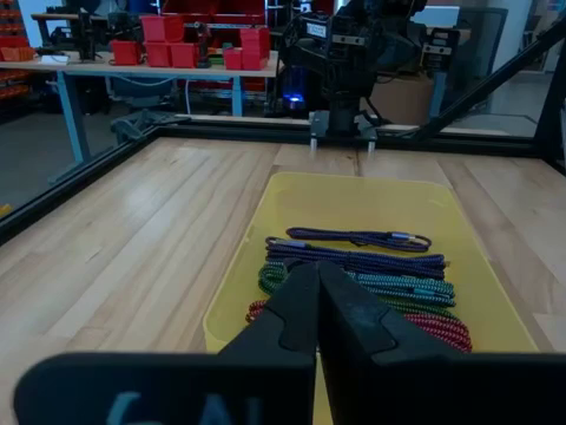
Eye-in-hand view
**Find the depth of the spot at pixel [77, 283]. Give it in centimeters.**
It's 35.9cm away.

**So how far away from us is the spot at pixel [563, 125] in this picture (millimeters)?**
Around 635mm.

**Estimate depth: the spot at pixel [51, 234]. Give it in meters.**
The camera is 0.437m from the spot at pixel [51, 234].

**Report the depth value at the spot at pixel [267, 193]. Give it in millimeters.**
The depth is 412mm.

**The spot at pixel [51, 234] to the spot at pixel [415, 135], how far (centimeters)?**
About 61.6cm.

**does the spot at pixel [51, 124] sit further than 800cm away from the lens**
No.

